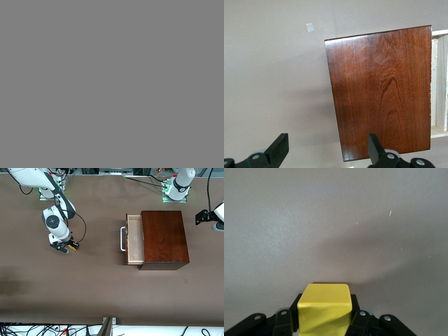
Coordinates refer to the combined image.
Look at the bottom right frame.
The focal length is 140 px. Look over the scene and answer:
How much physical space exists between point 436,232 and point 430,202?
3.5cm

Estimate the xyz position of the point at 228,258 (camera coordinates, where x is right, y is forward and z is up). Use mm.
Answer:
(-139, 172, -8)

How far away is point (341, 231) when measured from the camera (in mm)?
161

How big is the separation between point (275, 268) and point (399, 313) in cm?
16.8

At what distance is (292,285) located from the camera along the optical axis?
0.568 feet

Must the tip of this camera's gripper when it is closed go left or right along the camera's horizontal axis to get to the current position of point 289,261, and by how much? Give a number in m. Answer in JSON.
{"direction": "left", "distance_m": 0.049}

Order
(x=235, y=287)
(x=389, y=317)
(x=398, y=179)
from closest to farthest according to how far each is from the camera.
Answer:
(x=389, y=317), (x=398, y=179), (x=235, y=287)

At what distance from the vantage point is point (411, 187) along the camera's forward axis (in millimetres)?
152

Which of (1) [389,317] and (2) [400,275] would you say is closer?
(1) [389,317]

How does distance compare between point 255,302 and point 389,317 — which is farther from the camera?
point 255,302

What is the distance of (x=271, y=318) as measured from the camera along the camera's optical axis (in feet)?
0.379

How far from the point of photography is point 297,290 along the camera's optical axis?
174 mm

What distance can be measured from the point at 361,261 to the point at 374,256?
0.017 m

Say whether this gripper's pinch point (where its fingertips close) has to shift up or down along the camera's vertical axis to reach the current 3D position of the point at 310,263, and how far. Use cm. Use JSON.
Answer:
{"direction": "up", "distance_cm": 4.6}

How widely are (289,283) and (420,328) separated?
0.584 feet

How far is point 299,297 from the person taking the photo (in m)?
0.144

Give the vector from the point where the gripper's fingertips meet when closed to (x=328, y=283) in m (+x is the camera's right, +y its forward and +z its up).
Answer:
(0.001, 0.007, 0.021)

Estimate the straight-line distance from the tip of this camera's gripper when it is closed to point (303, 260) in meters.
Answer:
0.058

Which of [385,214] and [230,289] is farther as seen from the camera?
[230,289]

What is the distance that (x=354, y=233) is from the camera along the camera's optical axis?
0.161m

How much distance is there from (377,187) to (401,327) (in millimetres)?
140

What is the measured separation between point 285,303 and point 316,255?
0.077 m

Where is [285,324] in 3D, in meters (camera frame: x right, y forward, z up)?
(-0.038, 0.100, -0.053)

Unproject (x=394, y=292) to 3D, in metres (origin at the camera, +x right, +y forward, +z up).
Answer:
(0.072, 0.169, -0.050)

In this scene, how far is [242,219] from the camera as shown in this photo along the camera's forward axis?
0.164 meters

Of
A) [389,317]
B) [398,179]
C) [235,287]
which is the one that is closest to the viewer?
[389,317]

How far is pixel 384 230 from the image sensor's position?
0.159 m
